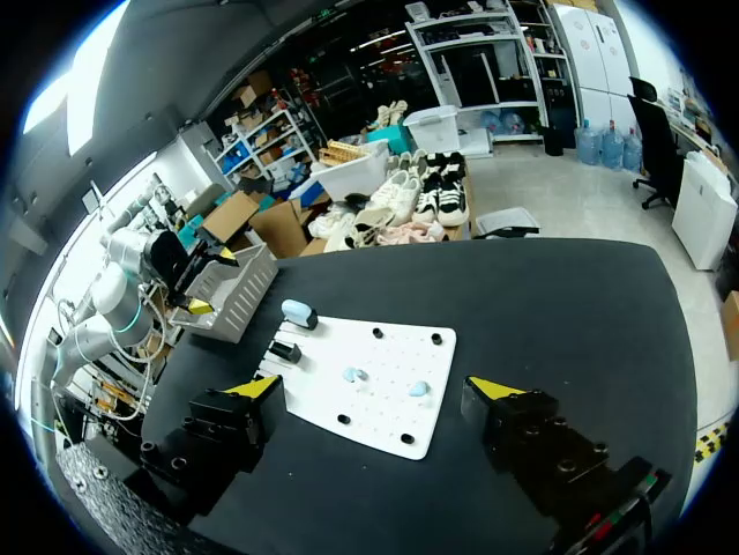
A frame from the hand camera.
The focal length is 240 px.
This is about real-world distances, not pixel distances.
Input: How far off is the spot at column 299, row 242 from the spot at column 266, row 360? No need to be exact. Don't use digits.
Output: One hundred thirty-eight centimetres.
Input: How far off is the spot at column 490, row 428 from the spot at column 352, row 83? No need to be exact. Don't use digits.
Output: Four hundred three centimetres.
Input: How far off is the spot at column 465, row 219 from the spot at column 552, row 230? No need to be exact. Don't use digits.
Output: Ninety-eight centimetres.
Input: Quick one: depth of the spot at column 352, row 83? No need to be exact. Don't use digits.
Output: Two hundred sixty-three centimetres.
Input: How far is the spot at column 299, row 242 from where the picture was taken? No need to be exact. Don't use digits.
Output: One hundred sixty-three centimetres.
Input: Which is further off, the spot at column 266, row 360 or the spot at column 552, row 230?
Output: The spot at column 552, row 230.
